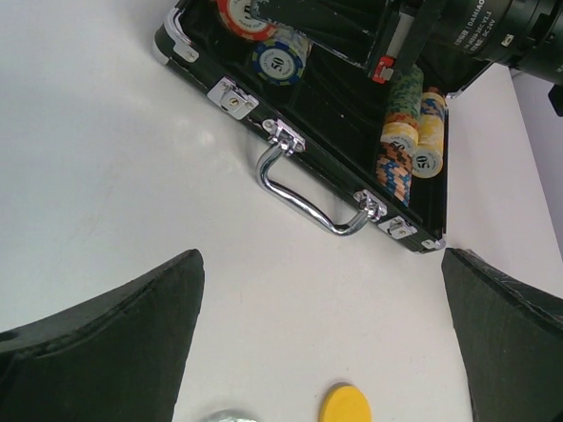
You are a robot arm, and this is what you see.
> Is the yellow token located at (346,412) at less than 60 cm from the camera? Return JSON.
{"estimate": true}
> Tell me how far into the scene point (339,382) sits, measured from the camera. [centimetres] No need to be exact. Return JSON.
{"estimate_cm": 30}
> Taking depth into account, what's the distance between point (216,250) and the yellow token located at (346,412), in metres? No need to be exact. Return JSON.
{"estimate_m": 0.15}
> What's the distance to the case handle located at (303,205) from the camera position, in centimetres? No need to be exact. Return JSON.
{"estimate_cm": 32}
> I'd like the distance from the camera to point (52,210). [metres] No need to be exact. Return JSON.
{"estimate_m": 0.22}
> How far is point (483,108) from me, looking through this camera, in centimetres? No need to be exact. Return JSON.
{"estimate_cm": 66}
